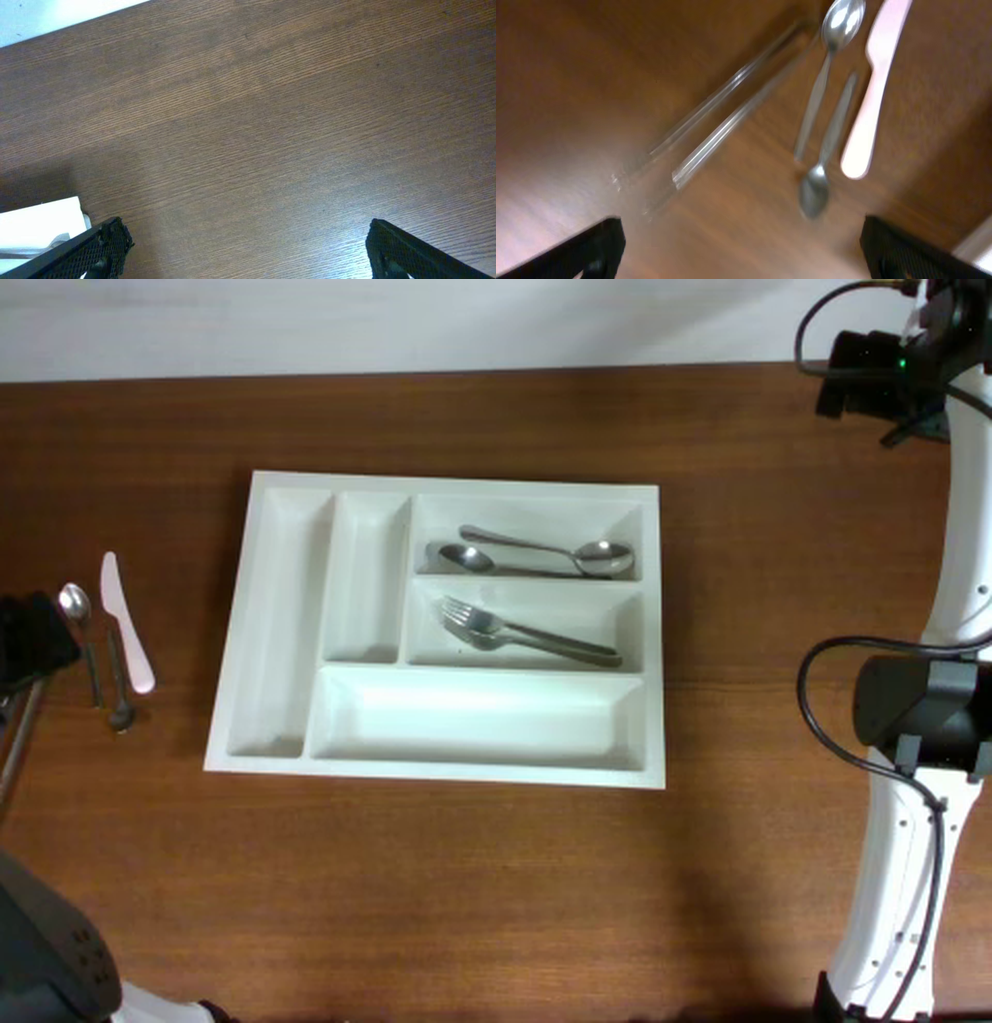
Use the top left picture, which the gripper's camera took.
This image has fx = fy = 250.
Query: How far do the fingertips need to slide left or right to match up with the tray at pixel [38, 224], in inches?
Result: 8.7 inches to the left
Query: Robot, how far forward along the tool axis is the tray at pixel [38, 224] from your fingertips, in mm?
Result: 129 millimeters
